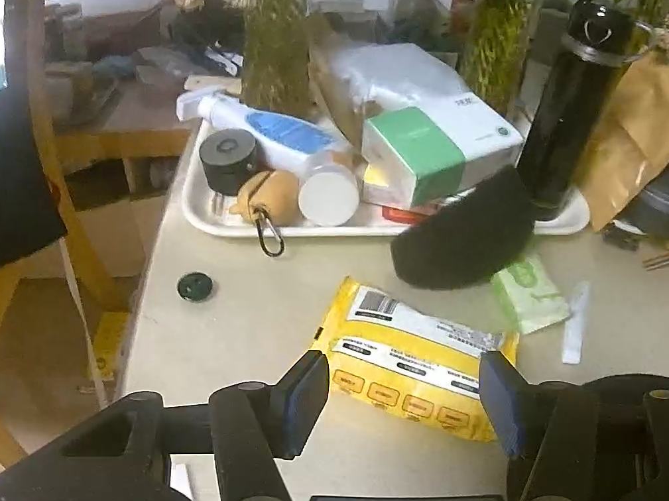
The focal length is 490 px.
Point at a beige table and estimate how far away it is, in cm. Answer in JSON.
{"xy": [250, 312], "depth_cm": 38.2}
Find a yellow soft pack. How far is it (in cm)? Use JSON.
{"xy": [416, 358], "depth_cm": 32.1}
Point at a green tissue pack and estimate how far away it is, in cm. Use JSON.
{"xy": [529, 292], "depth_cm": 41.6}
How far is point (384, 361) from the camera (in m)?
0.32
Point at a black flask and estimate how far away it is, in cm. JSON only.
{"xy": [575, 107], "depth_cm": 43.9}
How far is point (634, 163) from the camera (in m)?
0.50
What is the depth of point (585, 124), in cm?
45.2
